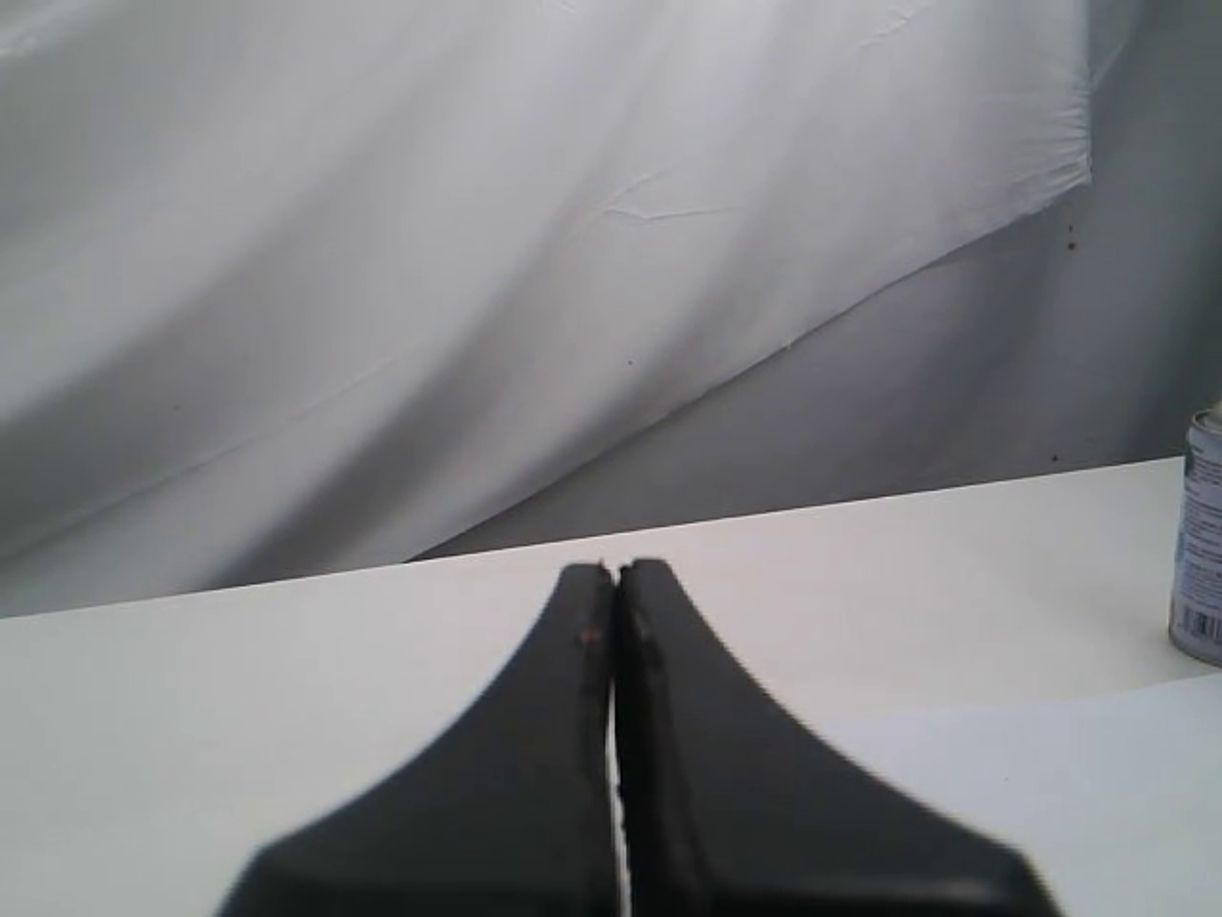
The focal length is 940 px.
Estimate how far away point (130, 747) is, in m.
0.536
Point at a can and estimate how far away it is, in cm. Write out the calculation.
Pixel: (1194, 629)
Opposite edges: (1195, 415), (1195, 656)
Size in the image = 656 - 415 = 241 px
Actual size ≈ 13.4 cm
Depth = focal length × actual size / size in the image = 940 × 13.4 / 241 = 52.3 cm
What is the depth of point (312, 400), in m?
0.859
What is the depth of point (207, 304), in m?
0.814
